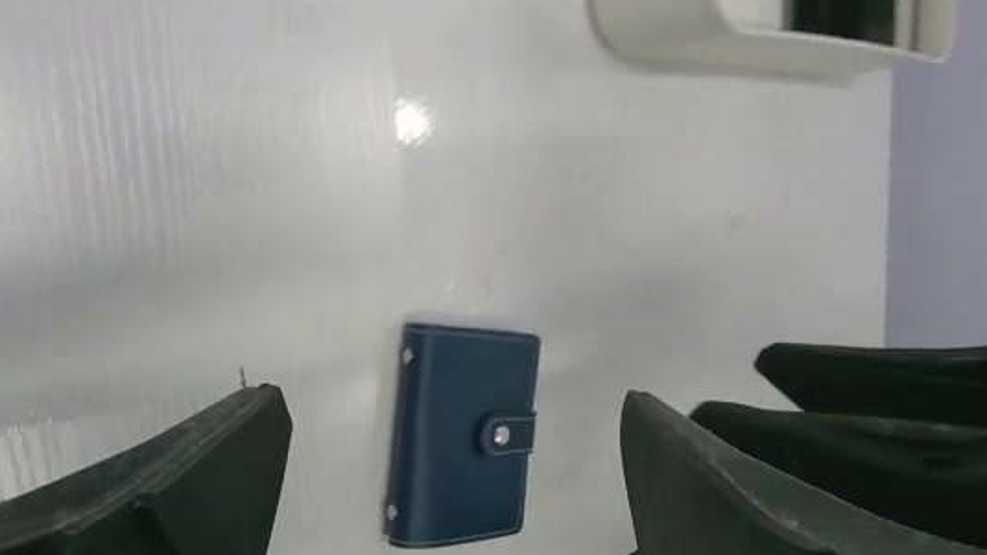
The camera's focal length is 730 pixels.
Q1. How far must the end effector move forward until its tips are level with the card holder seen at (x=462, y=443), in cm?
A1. 8.9 centimetres forward.

